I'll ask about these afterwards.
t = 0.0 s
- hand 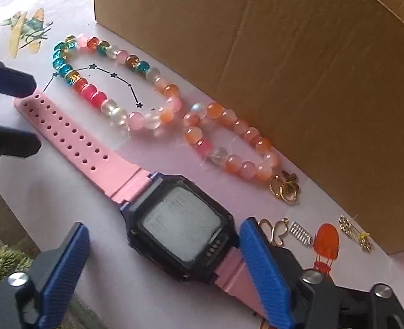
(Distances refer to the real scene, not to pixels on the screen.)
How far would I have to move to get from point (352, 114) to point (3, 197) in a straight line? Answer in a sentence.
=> It's about 7.7 inches.
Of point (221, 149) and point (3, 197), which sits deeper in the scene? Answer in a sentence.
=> Point (221, 149) is the more distant one.
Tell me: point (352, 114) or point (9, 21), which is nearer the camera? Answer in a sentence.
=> Point (352, 114) is the nearer one.
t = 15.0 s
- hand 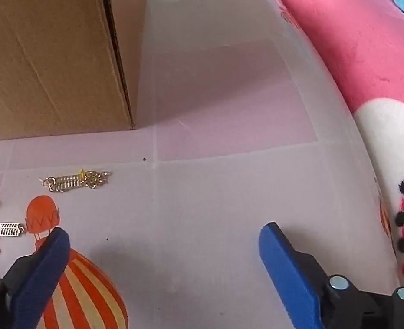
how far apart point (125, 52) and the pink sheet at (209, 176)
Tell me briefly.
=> Approximately 3.0 inches.
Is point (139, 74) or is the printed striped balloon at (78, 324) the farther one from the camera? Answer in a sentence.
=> Point (139, 74) is further away.
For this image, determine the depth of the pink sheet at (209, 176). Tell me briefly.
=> Depth: 5.5 inches.
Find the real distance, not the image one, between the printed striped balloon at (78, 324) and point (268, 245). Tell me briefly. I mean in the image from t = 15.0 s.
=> Looks like 3.6 inches.
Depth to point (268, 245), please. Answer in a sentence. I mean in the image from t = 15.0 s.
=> Its depth is about 4.2 inches.
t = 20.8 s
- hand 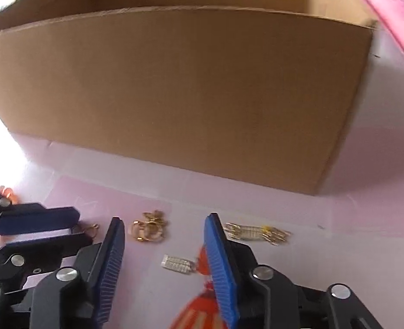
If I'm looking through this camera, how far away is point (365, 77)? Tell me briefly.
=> Close to 3.5 inches.
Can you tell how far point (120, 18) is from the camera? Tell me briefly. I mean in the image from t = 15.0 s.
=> 4.0 inches, roughly.
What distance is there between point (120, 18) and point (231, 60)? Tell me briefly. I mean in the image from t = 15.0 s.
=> Estimated: 4.0 inches.
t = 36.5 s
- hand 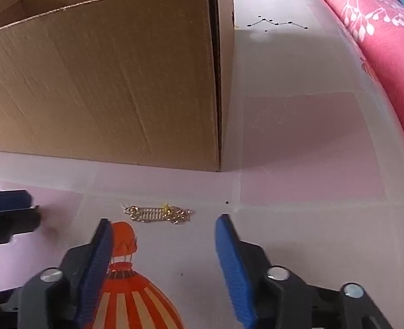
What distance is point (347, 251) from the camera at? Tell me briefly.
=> Somewhere near 4.9 inches.
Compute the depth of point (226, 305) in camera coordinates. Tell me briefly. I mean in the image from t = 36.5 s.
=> Around 4.6 inches.
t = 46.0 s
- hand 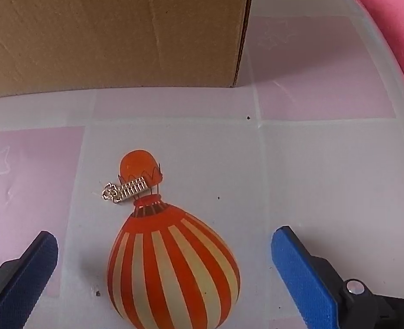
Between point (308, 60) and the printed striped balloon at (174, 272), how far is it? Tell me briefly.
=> Roughly 6.0 inches in a straight line.
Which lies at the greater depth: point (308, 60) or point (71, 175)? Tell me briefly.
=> Probably point (308, 60).
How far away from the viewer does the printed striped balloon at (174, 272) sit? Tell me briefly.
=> Maybe 4.4 inches.
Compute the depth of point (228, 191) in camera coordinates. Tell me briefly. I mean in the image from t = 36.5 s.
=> Approximately 6.1 inches.
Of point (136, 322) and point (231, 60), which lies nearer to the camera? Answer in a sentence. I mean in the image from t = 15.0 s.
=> It looks like point (136, 322) is nearer.
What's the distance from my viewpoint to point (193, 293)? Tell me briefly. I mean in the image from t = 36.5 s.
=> 4.8 inches or so.
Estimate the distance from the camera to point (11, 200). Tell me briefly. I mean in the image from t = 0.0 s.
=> Close to 4.6 inches.
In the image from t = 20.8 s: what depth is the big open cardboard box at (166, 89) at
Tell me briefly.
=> 4.9 inches.
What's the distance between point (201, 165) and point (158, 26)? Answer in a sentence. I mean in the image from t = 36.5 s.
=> They're about 3.5 inches apart.
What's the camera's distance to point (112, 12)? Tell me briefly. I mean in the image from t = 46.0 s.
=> 3.8 inches, roughly.
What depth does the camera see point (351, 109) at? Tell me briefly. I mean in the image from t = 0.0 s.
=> About 4.9 inches.
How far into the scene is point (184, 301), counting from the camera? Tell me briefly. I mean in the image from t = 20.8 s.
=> Somewhere near 5.0 inches.
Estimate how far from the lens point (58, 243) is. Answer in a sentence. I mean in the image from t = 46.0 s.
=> Its depth is about 4.5 inches.
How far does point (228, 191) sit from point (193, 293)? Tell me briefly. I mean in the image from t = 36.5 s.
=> Looks like 2.4 inches.
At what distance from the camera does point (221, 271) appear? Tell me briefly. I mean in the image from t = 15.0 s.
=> Depth: 4.6 inches.
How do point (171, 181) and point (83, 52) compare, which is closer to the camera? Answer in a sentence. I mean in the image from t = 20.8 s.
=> Point (83, 52) is closest.
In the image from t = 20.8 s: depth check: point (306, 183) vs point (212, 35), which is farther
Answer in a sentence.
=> That would be point (306, 183).
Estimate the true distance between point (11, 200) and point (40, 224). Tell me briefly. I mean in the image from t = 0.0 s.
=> 0.9 inches or so.
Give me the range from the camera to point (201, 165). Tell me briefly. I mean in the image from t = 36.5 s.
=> 6.3 inches, roughly.
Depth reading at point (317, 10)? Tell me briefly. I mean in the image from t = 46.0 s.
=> About 7.2 inches.
